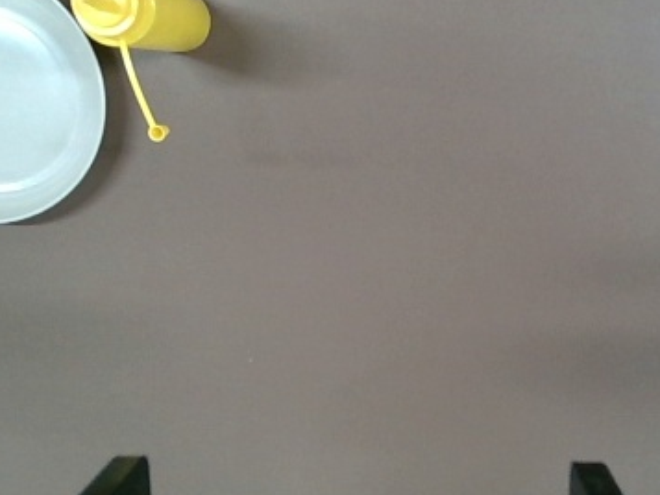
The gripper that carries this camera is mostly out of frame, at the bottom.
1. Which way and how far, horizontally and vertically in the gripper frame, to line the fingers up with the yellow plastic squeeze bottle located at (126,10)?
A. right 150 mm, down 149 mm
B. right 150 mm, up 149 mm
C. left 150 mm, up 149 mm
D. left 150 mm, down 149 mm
C
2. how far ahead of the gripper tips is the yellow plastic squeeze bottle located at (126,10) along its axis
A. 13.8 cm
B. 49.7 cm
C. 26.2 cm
C
